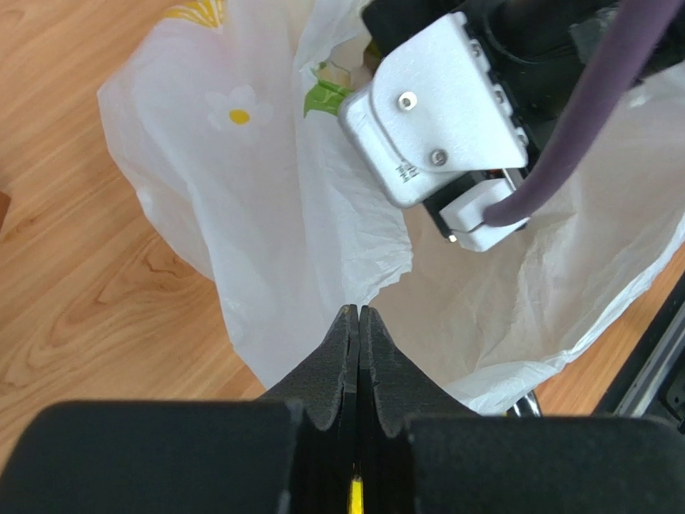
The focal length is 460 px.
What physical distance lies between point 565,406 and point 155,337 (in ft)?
1.19

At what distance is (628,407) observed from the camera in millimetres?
447

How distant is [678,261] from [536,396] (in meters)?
0.24

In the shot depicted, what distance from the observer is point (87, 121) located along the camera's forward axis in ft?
1.09

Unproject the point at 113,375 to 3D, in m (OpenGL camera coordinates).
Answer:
(-0.156, -0.081, -0.319)

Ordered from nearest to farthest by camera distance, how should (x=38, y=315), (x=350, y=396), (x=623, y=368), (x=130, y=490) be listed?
(x=130, y=490), (x=350, y=396), (x=38, y=315), (x=623, y=368)

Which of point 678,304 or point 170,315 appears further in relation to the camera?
point 678,304

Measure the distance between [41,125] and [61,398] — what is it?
185 mm

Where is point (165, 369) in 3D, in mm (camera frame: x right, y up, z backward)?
(-124, -79, -329)

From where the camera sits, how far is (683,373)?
1.508 ft

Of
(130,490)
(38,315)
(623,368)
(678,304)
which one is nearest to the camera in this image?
(130,490)

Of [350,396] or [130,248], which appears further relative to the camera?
[130,248]

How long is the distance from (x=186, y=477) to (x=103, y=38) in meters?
0.39

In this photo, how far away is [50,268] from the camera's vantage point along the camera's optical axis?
0.32 meters

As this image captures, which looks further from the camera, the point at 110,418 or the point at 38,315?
the point at 38,315

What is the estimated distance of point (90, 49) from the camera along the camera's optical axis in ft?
1.11

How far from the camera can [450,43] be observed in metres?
0.14

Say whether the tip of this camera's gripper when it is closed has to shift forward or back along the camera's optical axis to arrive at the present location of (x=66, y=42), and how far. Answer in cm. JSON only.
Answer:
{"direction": "forward", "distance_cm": 18.4}

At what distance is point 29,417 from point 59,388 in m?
0.02

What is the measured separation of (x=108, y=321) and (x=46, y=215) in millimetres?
82

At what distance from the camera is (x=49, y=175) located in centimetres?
32.1

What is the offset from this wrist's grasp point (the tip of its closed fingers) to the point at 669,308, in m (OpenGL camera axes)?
(0.344, -0.035, -0.327)

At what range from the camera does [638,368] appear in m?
0.46

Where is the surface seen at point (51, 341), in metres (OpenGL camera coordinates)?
(-0.192, -0.056, -0.311)

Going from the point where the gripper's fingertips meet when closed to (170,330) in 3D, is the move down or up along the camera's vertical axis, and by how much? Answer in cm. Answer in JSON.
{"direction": "down", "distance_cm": 3.2}

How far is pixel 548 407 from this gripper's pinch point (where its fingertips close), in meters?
0.34

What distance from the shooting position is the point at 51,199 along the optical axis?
0.32 meters
